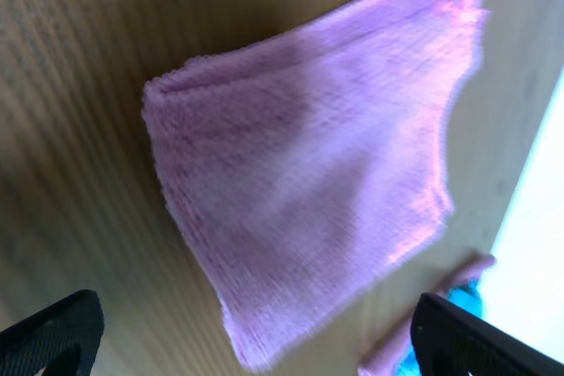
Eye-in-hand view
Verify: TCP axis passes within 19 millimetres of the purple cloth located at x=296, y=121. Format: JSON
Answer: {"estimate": false}
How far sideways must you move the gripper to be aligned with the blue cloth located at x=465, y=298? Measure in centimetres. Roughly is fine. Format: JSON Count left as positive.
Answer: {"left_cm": -26}
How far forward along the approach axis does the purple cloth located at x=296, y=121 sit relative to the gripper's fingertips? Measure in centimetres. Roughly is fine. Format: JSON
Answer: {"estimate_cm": 4}
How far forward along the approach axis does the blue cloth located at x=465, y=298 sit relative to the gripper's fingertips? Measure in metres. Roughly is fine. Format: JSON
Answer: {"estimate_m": 0.24}
